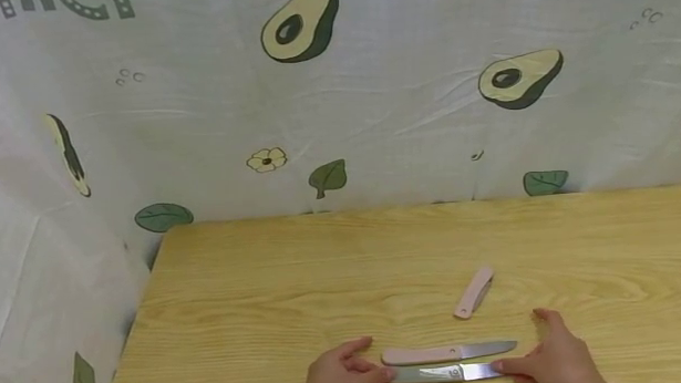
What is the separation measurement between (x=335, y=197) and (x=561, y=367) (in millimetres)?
438

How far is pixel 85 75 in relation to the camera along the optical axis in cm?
60.3

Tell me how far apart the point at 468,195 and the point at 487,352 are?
29.2cm

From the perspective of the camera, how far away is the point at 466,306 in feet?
2.165

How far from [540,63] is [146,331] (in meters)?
0.647

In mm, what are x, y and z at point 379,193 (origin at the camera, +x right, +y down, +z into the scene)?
(62, 4, 806)

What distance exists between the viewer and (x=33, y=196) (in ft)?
1.812

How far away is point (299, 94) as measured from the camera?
2.069ft

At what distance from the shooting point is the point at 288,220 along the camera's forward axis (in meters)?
0.844

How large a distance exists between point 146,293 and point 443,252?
451 mm

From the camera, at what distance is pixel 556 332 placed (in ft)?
1.847

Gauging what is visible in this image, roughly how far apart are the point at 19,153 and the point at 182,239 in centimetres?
34.1

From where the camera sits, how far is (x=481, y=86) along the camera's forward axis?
63.3cm

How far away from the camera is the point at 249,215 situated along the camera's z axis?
0.856 meters

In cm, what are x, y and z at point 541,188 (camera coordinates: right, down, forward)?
(31.7, -0.4, 78.5)

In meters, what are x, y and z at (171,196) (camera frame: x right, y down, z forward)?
(-0.265, 0.009, 0.810)

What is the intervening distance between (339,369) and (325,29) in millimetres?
422

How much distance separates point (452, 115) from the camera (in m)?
0.667

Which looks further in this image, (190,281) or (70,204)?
(190,281)
